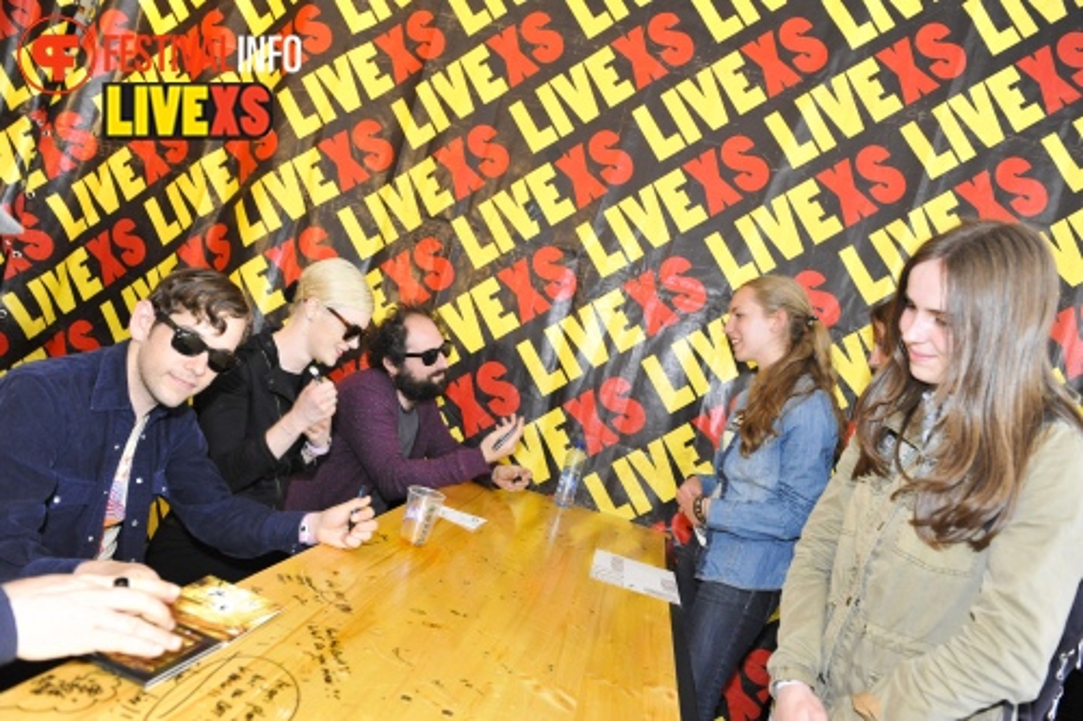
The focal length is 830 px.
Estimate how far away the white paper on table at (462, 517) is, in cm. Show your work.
Opposite edges: (439, 509), (484, 524)
True span ~ 14.7 cm
Span in pixels = sqrt((484 - 439)**2 + (524 - 509)**2) = 47 px
Depth = focal length * true span / span in pixels = 830 * 14.7 / 47 = 259.6 cm
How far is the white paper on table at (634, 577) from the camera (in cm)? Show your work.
Opposite edges: (591, 562), (678, 590)
True span ~ 26.3 cm
Span in pixels = sqrt((678 - 591)**2 + (590 - 562)**2) = 91 px
Depth = focal length * true span / span in pixels = 830 * 26.3 / 91 = 239.9 cm
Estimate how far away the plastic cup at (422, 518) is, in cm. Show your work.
Opposite edges: (426, 487), (415, 545)
True span ~ 15.1 cm
Span in pixels = sqrt((426 - 415)**2 + (545 - 487)**2) = 59 px
Depth = focal length * true span / span in pixels = 830 * 15.1 / 59 = 212.4 cm
